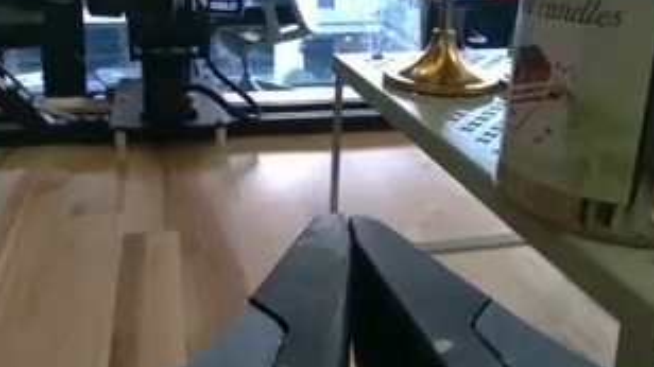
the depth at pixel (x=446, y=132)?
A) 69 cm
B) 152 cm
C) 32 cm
C) 32 cm
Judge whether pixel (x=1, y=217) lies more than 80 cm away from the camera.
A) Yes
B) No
B) No
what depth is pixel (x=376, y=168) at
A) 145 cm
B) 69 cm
B) 69 cm
